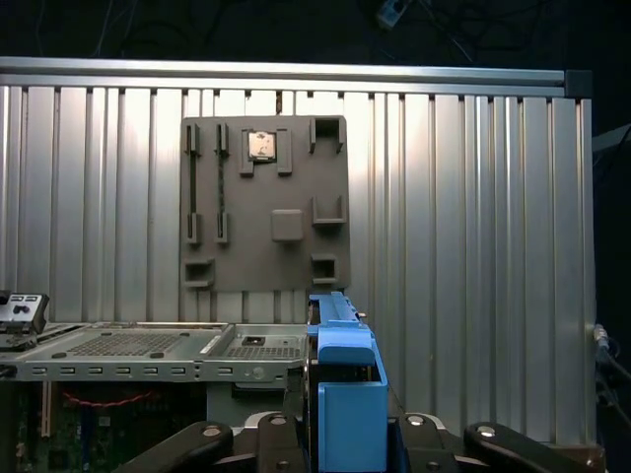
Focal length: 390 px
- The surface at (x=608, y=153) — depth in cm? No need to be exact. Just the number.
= 117
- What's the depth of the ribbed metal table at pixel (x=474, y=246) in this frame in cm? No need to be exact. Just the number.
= 50
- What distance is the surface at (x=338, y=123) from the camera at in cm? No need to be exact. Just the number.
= 46
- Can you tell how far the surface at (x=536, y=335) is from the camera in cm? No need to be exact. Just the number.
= 50
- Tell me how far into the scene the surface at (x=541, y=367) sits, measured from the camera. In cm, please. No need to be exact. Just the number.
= 50
